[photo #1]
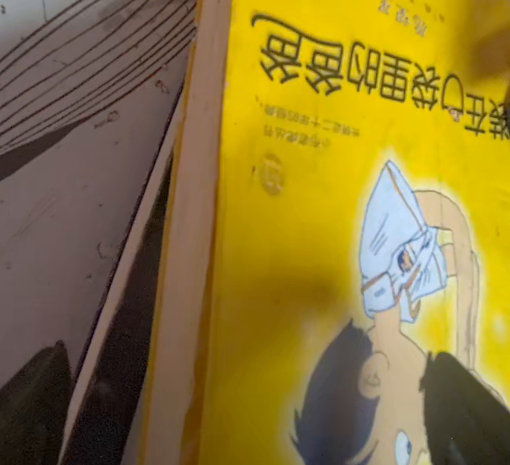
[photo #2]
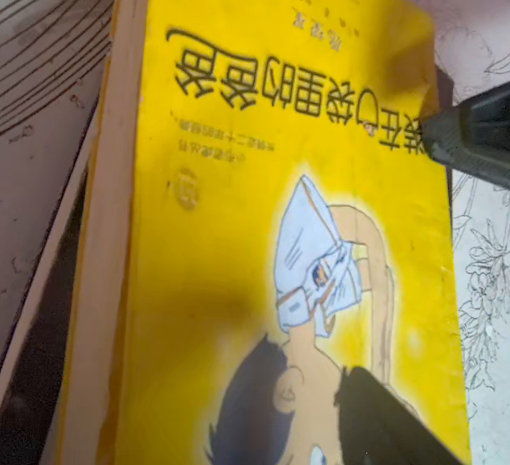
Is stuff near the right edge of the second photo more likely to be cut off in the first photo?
yes
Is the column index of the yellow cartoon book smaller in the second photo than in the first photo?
yes
